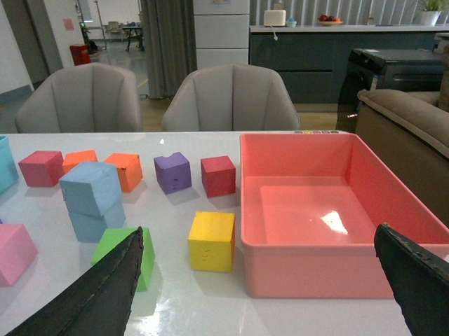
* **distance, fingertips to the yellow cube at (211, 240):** 285 mm
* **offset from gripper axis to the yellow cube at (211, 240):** 27 mm to the left, 199 mm down
